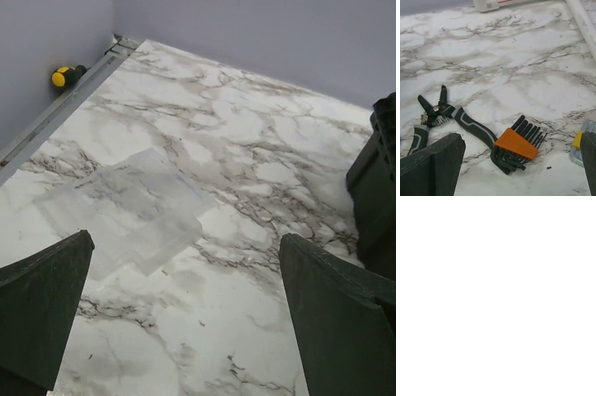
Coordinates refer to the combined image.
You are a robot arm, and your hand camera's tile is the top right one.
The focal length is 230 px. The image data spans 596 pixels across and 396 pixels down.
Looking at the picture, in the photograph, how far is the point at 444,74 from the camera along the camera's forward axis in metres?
0.40

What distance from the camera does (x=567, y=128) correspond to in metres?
0.28

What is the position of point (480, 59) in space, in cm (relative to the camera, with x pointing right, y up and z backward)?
(-3.0, 6.8, -41.2)

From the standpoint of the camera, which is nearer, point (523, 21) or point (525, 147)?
point (525, 147)

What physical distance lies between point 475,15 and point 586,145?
44.7 centimetres

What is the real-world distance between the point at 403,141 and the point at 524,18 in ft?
1.05

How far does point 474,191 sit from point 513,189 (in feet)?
0.15

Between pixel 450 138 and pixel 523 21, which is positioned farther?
pixel 523 21

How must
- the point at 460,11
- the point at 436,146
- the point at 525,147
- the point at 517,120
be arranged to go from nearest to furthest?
the point at 436,146 < the point at 525,147 < the point at 517,120 < the point at 460,11

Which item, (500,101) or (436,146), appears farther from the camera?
(500,101)

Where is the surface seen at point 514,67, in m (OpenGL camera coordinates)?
(0.028, 0.051, -0.380)

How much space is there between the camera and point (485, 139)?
0.29 metres

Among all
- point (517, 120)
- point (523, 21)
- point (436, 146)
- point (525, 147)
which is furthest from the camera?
point (523, 21)

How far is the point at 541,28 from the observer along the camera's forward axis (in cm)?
43.6

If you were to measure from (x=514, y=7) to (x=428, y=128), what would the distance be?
32.7 centimetres

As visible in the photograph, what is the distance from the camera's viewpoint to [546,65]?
1.201 feet

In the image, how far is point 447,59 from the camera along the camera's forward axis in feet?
1.42

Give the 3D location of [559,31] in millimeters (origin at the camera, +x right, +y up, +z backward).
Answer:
(116, 125, -419)

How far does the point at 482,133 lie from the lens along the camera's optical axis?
295 mm

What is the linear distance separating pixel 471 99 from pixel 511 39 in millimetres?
153

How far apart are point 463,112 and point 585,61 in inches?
8.13

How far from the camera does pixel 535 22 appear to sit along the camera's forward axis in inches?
17.91

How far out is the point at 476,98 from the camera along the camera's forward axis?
1.150ft
